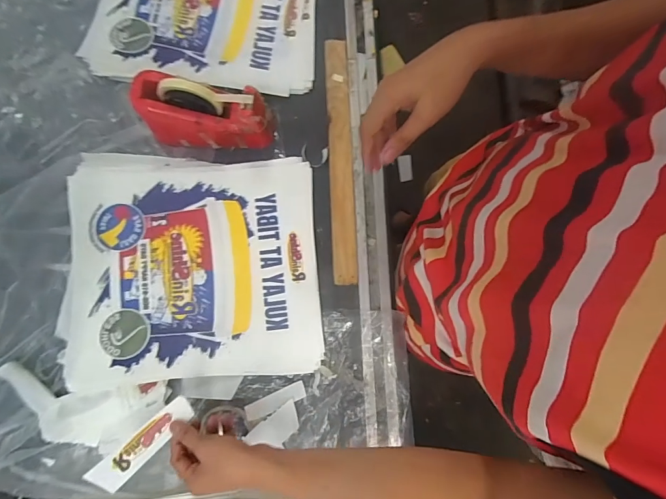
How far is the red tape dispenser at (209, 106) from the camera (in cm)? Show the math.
Endpoints: (130, 102), (274, 126)
True span: about 23.3 cm
Apparent span = sqrt((274 - 130)^2 + (126 - 102)^2) = 146 px
Focal length: about 380 px
Distance from the camera = focal length * true span / apparent span = 380 * 23.3 / 146 = 60.6 cm
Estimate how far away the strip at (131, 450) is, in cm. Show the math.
Endpoints: (96, 486), (191, 406)
True span: about 15.6 cm
Apparent span = sqrt((191 - 96)^2 + (486 - 406)^2) = 124 px
Distance from the camera = focal length * true span / apparent span = 380 * 15.6 / 124 = 47.8 cm
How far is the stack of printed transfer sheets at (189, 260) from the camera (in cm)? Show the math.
Endpoints: (60, 309), (321, 309)
True span: about 41.5 cm
Apparent span = 321 - 60 = 261 px
Distance from the camera = focal length * true span / apparent span = 380 * 41.5 / 261 = 60.4 cm
